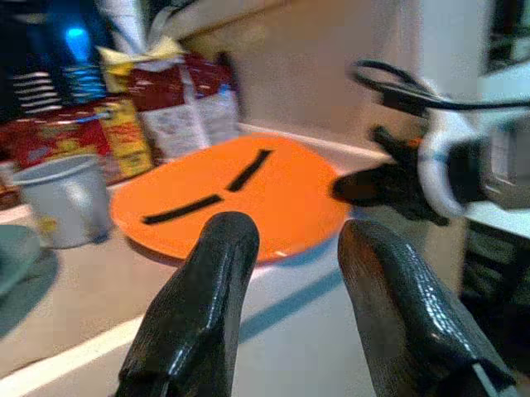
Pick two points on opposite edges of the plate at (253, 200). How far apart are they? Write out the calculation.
True span ~ 20.5 cm
Edge pixels: (134, 240), (336, 173)
Span in the image = sqrt((336 - 134)**2 + (240 - 173)**2) = 213 px
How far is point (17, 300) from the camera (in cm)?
28.2
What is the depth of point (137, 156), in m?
0.54
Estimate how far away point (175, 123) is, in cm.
52.9
